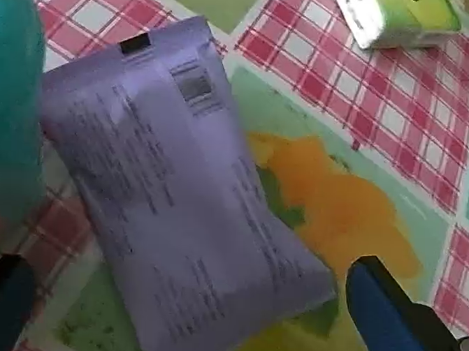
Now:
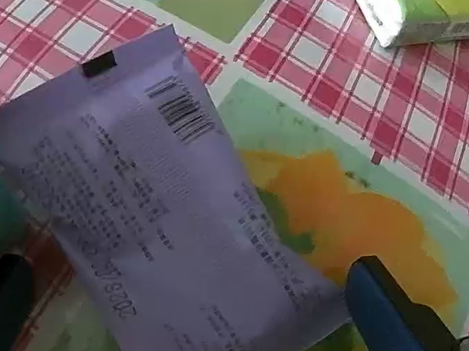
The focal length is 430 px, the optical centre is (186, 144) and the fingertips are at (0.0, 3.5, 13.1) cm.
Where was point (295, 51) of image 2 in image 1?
[286, 45]
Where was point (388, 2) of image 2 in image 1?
[370, 9]
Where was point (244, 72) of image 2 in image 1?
[243, 61]
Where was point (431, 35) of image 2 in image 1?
[403, 41]
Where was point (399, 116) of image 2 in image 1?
[374, 110]
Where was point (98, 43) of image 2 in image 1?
[110, 23]
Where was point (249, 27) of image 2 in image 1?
[246, 21]
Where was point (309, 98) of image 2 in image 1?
[299, 88]
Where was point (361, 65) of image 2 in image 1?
[342, 63]
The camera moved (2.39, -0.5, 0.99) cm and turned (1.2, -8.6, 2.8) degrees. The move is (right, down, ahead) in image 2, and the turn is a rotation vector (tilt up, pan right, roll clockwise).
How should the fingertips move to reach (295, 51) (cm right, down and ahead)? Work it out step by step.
Match in image 1: (286, 45)
Lens distortion: small
With the camera's turn undone = (286, 45) rotated by (-1.2, 8.6, -2.8) degrees = (351, 43)
Shift in x = 351 - 295 = 56 px
Pixels from centre = 351 - 186 = 165 px
Depth = (focal length × move right - pixels from centre × move ahead) / shift = (430 × 2.39 - 165 × 0.99) / 56 = (1027.7 - 163.35) / 56 = 864.35 / 56 = 15.4 cm
Right of the camera ≈ 4.1 cm
Down from the camera ≈ -3.5 cm
Offset = (right, down, depth) - fingertips = (4.1, -3.5, 15.4) - (0.0, 3.5, 13.1) = (4.1, -7.0, 2.3) cm
Is that point where the fingertips would close? no
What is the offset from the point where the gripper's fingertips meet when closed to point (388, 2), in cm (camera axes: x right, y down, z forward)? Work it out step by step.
Match in image 1: (370, 9)
Lens distortion: significant, but it mostly cancels in the depth
With the camera's turn undone = (370, 9) rotated by (-1.2, 8.6, -2.8) degrees = (443, -3)
Shift in x = 443 - 388 = 55 px
Pixels from centre = 443 - 186 = 257 px
Depth = (focal length × move right - pixels from centre × move ahead) / shift = (430 × 2.39 - 257 × 0.99) / 55 = (1027.7 - 254.43) / 55 = 773.27 / 55 = 14.1 cm
Right of the camera ≈ 7.5 cm
Down from the camera ≈ -5.3 cm
Offset = (right, down, depth) - fingertips = (7.5, -5.3, 14.1) - (0.0, 3.5, 13.1) = (7.5, -8.8, 1.0) cm
Is that point where the fingertips would close? no
